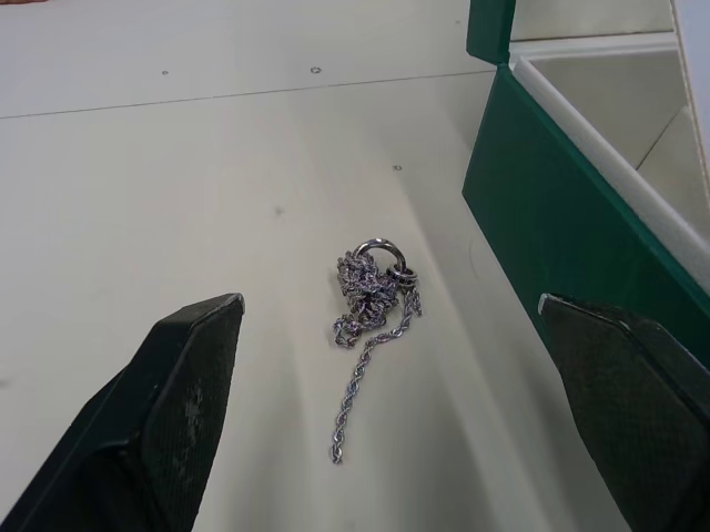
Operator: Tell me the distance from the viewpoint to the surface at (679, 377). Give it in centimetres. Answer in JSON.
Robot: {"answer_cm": 6}
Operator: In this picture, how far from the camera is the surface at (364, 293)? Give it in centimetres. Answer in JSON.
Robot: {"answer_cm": 15}
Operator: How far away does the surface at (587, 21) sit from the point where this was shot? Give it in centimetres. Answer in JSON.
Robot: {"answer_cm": 16}
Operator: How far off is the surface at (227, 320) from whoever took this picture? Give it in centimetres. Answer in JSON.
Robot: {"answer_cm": 9}
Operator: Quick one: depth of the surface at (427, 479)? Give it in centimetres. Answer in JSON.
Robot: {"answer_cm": 12}
